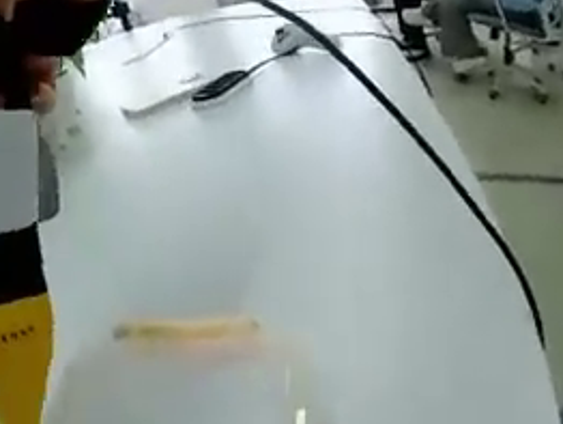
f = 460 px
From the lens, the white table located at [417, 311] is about 26.0 cm away.
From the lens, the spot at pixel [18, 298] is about 10.8 cm away.
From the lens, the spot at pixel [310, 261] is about 31.0 cm away.
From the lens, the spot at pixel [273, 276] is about 30.3 cm away.
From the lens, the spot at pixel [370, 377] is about 22.5 cm away.
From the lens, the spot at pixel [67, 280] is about 34.0 cm away.
